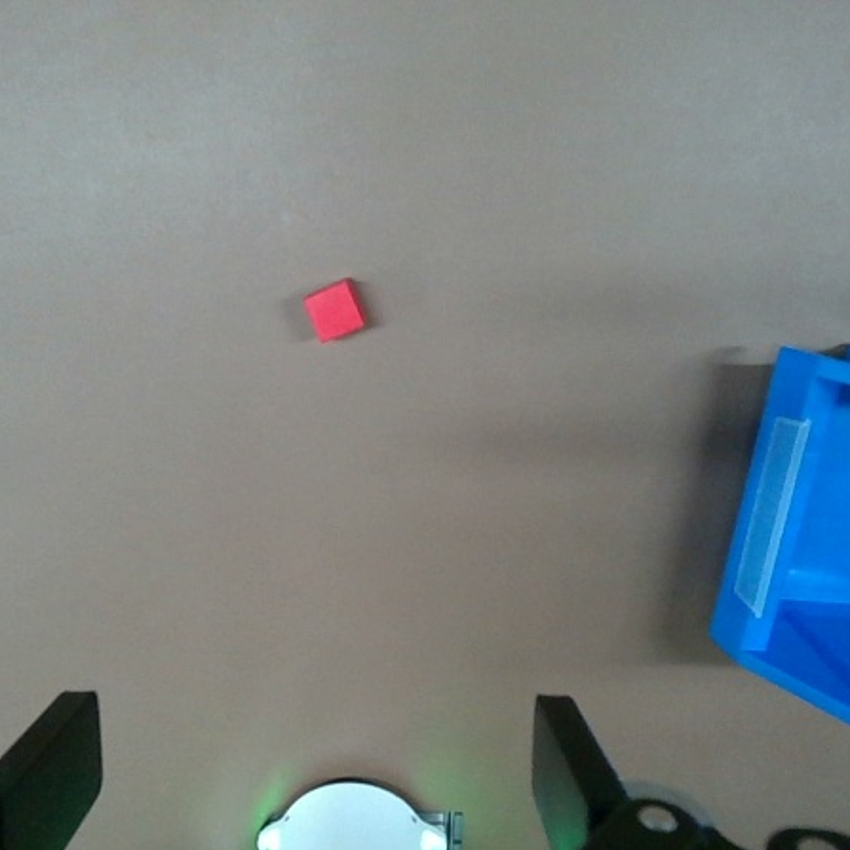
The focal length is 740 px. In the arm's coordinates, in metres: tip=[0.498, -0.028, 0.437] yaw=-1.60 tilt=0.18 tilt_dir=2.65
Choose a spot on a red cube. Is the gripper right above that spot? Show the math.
Red cube: at (335, 314)
Spot straight below the gripper: (395, 406)
Gap right in the image ≈ -0.041 m
Gap up in the image ≈ 0.075 m
Image right, in the arm's axes = (cos(yaw), sin(yaw)) = (cos(-1.60), sin(-1.60)) = (-0.029, -1.000)
Image up, in the arm's axes = (-sin(yaw), cos(yaw)) = (1.000, -0.029)
Move = gap right × image right + gap up × image up = -0.041 × (-0.029, -1.000) + 0.075 × (1.000, -0.029) = (0.076, 0.039) m
Target = tip + move = (0.498, -0.028) + (0.076, 0.039) = (0.574, 0.011) m
Length of the move = √(0.076² + 0.039²) = 0.085 m
Lined up (within 0.02 m)? 0.085 ≥ 0.02, so no
